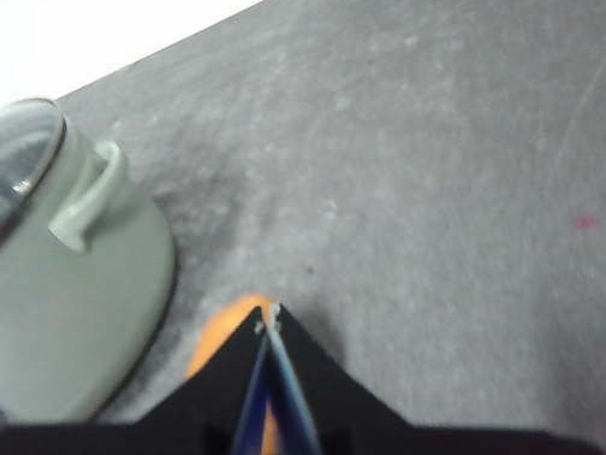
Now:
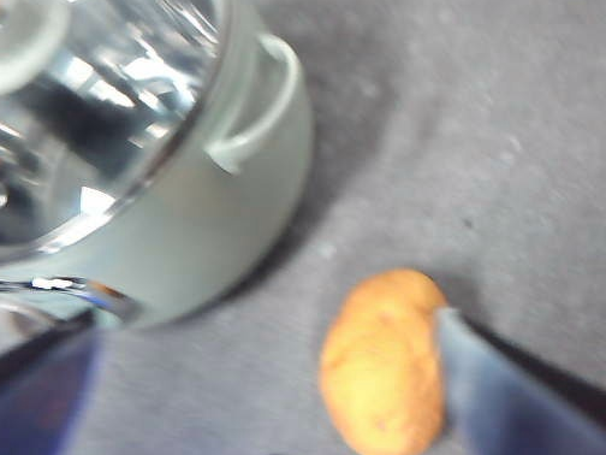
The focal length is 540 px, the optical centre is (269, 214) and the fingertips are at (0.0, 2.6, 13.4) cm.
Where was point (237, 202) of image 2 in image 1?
[91, 282]
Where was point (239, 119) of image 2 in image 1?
[73, 200]
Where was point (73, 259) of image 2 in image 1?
out of view
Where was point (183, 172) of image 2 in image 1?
[22, 248]
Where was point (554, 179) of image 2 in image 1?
[366, 216]
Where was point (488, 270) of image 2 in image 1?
[332, 298]
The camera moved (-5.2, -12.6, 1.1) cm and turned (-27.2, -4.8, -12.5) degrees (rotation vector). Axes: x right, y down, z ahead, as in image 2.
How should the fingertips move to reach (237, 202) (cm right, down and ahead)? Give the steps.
Match in image 1: (91, 282)
Lens distortion: small
Without the rotation = (91, 282) rotated by (27.2, 4.8, 12.5) degrees = (148, -18)
Shift in y = -18 - 202 = -220 px
Pixels from centre = -18 - 214 = -232 px
Depth = (focal length * move down - pixels from centre * move ahead) / shift = (540 * (-12.6) - (-232) * 1.1) / (-220) = (-6804 - (-255.2)) / (-220) = -6548.8 / (-220) = 29.8 cm
Right of the camera = (x - centre x) * depth / focal length = (237 - 269) * 29.8 / 540 = -1.8 cm
Down from the camera = (y - centre y) * depth / focal length = (202 - 214) * 29.8 / 540 = -0.7 cm
Offset = (right, down, depth) - fingertips = (-1.8, -0.7, 29.8) - (0.0, 2.6, 13.4) = (-1.8, -3.3, 16.4) cm
Would closing now pinch that exact spot? no
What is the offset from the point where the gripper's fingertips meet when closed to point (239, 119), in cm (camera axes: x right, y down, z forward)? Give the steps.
Match in image 1: (73, 200)
Lens distortion: small
Without the rotation = (73, 200) rotated by (27.2, 4.8, 12.5) degrees = (136, -121)
Shift in y = -121 - 119 = -240 px
Pixels from centre = -121 - 214 = -335 px
Depth = (focal length * move down - pixels from centre * move ahead) / shift = (540 * (-12.6) - (-335) * 1.1) / (-240) = (-6804 - (-368.5)) / (-240) = -6435.5 / (-240) = 26.8 cm
Right of the camera = (x - centre x) * depth / focal length = (239 - 269) * 26.8 / 540 = -1.5 cm
Down from the camera = (y - centre y) * depth / focal length = (119 - 214) * 26.8 / 540 = -4.7 cm
Offset = (right, down, depth) - fingertips = (-1.5, -4.7, 26.8) - (0.0, 2.6, 13.4) = (-1.5, -7.3, 13.4) cm
Would closing now pinch that exact spot? no
